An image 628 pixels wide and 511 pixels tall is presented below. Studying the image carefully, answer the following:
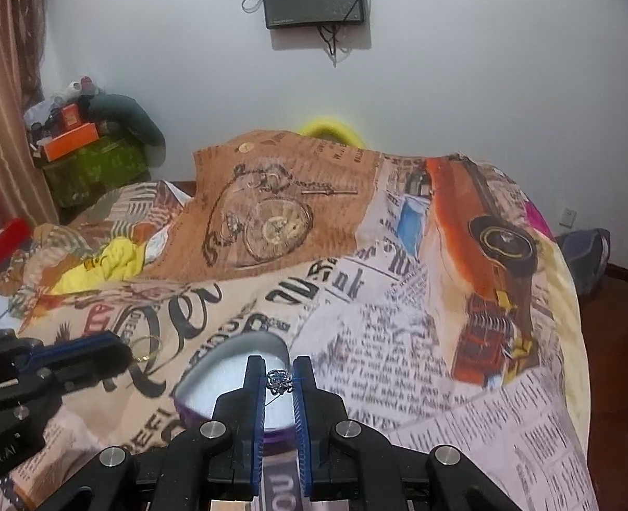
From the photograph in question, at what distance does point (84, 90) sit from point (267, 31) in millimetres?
982

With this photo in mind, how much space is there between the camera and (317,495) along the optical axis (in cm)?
6.3

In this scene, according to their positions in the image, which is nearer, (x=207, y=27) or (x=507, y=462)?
(x=507, y=462)

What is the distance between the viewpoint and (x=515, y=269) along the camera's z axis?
1.601 ft

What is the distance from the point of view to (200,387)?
0.221 metres

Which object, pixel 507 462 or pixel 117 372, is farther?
pixel 507 462

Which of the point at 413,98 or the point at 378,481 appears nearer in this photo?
the point at 378,481

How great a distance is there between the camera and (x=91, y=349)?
122 millimetres

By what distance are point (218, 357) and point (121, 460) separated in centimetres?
20.2

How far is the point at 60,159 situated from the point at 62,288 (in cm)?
116.1

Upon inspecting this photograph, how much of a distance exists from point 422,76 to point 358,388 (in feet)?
4.203

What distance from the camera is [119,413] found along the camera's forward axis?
8.79 inches

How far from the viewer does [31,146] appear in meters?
1.187

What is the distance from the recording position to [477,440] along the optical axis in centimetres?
19.6

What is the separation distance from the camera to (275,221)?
23.08 inches

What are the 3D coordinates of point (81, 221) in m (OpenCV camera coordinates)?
(-0.853, -0.151, 0.965)

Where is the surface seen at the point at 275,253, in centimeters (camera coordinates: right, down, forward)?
(-6.5, -0.4, 54.6)
